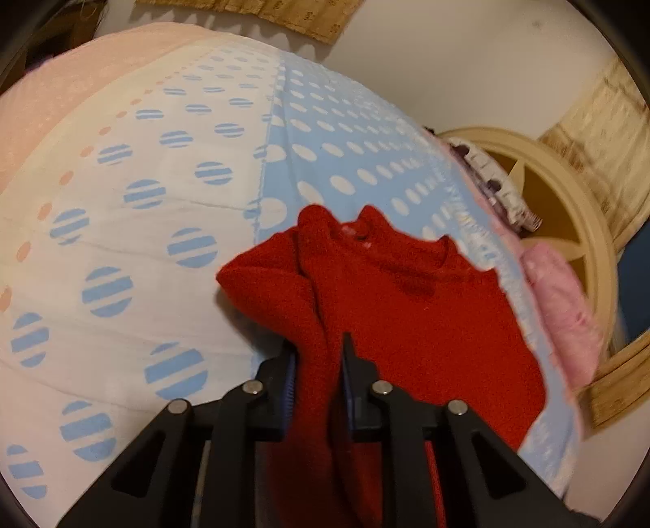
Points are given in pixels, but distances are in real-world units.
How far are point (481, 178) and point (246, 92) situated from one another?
1.079 meters

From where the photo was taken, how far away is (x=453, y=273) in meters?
0.242

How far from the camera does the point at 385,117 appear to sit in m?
0.595

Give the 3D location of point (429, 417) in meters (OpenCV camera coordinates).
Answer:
(0.037, 0.046, 0.067)

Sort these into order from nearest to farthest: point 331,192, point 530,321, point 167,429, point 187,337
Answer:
1. point 167,429
2. point 187,337
3. point 331,192
4. point 530,321

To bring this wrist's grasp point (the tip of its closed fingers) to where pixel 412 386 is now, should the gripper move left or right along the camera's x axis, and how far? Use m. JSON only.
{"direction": "right", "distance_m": 0.061}

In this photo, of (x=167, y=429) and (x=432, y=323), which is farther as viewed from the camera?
(x=432, y=323)

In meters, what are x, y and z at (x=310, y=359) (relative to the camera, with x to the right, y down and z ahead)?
(-0.003, 0.034, 0.101)

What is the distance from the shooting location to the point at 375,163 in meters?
0.331

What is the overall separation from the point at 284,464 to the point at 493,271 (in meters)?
0.371

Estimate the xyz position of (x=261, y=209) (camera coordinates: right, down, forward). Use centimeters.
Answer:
(-4.0, -4.8, 17.0)

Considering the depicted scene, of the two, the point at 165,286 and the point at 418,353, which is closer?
the point at 165,286

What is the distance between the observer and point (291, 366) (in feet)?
0.311

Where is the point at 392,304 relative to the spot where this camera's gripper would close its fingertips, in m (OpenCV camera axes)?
(0.055, -0.015, 0.044)

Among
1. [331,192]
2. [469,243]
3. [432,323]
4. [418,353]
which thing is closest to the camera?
[418,353]

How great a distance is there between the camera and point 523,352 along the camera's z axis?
260mm

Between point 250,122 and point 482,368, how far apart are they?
35.1 cm

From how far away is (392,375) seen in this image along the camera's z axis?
138 mm

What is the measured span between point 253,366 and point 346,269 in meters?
0.085

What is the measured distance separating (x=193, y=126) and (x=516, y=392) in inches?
17.77

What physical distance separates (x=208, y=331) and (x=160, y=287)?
3.4 cm

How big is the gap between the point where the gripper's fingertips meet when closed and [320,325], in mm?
22

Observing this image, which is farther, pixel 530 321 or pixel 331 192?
pixel 530 321

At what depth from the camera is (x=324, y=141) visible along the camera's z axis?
0.933ft

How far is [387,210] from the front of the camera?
10.53 inches

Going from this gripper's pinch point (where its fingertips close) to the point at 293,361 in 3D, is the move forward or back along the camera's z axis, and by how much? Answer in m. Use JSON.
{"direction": "back", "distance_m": 0.031}

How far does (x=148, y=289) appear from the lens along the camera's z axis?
0.348 ft
